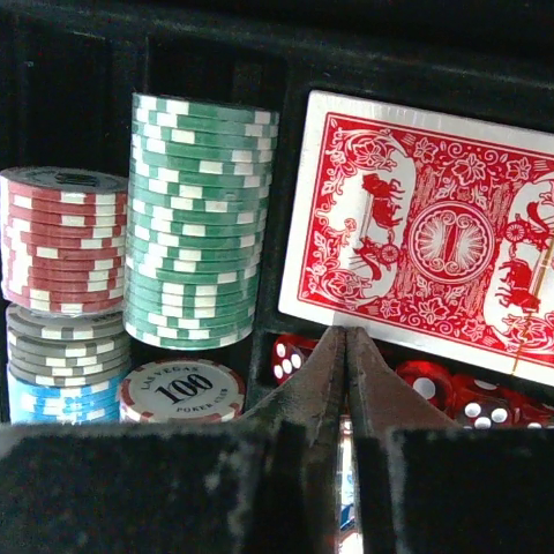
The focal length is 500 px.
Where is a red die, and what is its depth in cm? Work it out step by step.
Location: (423, 374)
Endpoints: (410, 361), (451, 398)
Size in pixels = √((451 - 410)² + (398 - 361)²) = 55 px
Physical size ≈ 1.6 cm
Depth = focal length × physical size / size in pixels = 500 × 1.6 / 55 = 14.5 cm
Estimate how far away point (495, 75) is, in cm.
10.5
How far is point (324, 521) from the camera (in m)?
0.061
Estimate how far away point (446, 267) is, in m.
0.135
